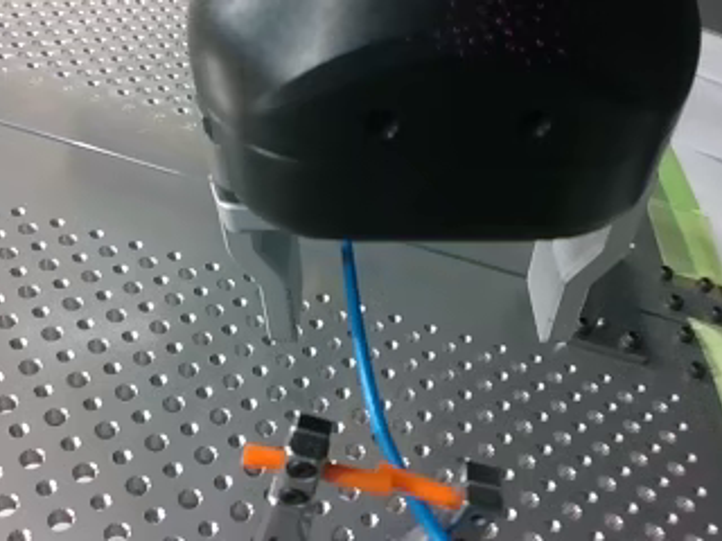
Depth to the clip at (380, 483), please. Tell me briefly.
98 mm.
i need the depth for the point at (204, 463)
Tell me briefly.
The depth is 275 mm.
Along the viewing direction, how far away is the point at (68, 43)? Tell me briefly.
It's about 486 mm away.
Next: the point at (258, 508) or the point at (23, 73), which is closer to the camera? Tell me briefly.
I'd say the point at (258, 508).
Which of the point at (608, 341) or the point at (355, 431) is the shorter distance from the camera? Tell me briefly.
The point at (355, 431) is closest.
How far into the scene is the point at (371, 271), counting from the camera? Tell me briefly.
The depth is 388 mm.
